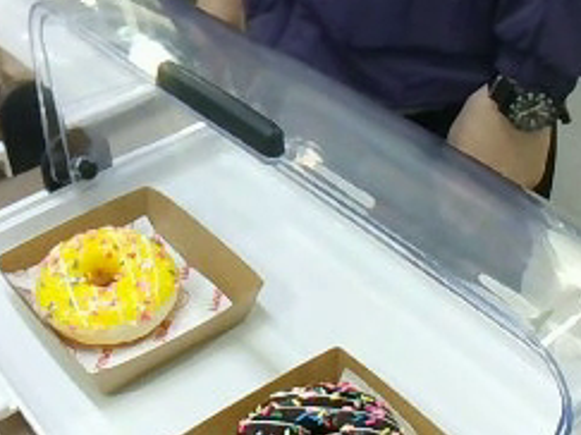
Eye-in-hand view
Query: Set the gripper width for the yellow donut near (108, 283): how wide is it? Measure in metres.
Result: approx. 0.092 metres
